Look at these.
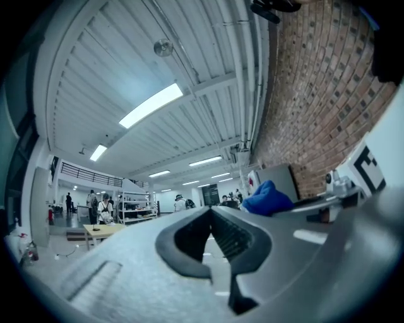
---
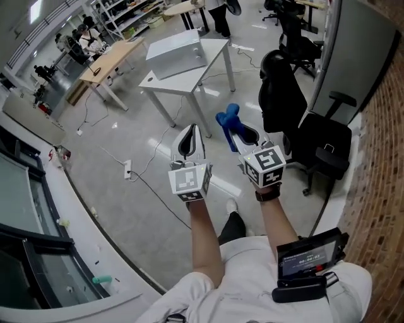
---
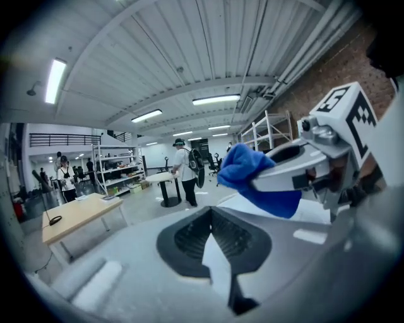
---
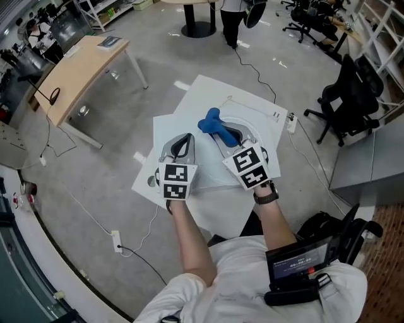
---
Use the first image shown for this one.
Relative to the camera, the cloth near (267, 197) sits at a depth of 0.4 ft.
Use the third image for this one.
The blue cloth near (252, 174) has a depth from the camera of 0.4 ft.
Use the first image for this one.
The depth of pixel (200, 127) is 7.3 ft.
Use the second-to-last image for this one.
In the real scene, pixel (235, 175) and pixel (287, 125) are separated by 9.2 ft, point to point.
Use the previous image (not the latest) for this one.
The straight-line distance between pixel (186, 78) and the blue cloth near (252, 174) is 7.9 ft.
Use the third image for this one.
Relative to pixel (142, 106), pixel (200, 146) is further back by 10.6 ft.
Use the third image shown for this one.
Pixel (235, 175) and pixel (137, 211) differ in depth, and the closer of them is pixel (235, 175).
